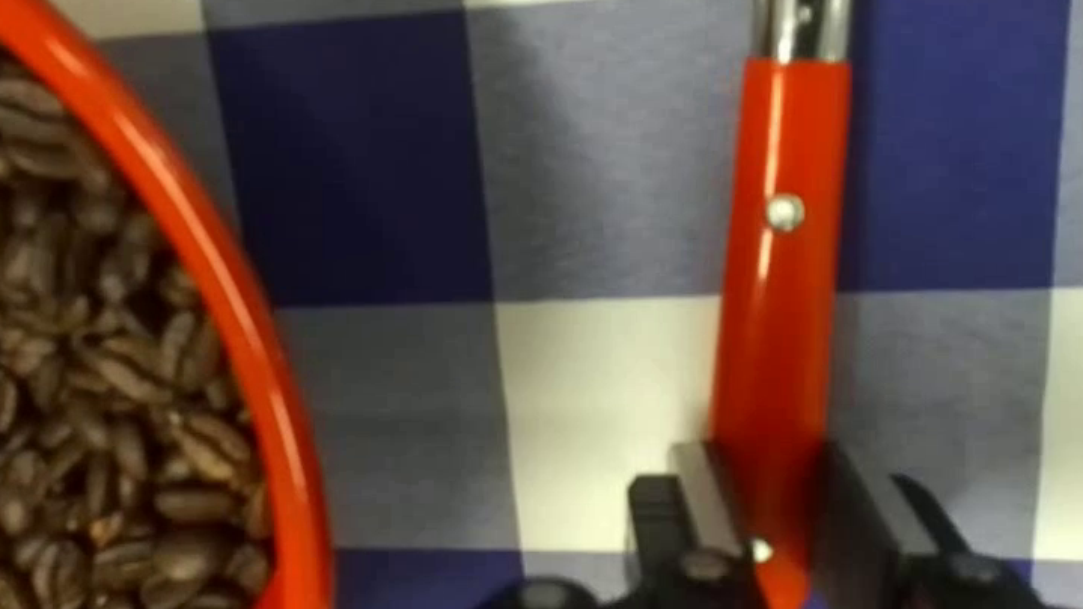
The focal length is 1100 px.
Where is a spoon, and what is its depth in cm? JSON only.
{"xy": [780, 290], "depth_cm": 15.6}
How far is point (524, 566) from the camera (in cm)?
19.1
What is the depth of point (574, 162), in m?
0.165
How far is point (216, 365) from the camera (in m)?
0.164
